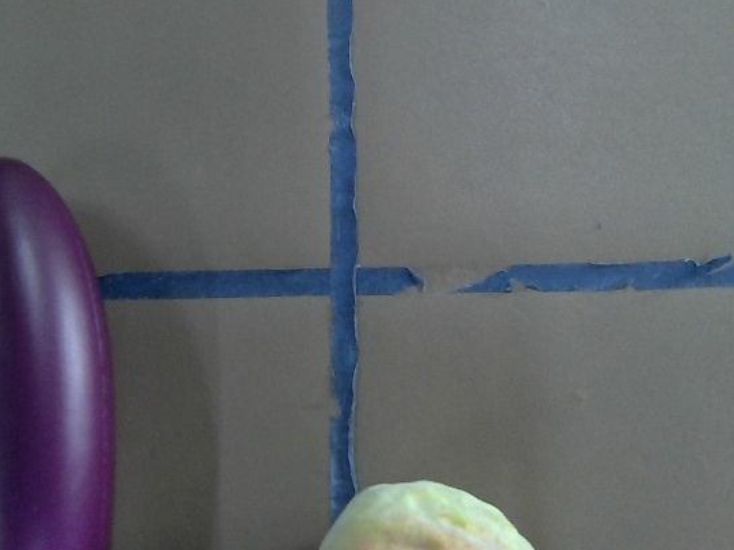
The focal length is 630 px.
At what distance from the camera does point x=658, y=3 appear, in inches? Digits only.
9.5

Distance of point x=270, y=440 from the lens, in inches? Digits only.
8.6

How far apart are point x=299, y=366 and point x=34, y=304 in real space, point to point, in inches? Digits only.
3.4

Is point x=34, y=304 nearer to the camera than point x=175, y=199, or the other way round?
point x=34, y=304

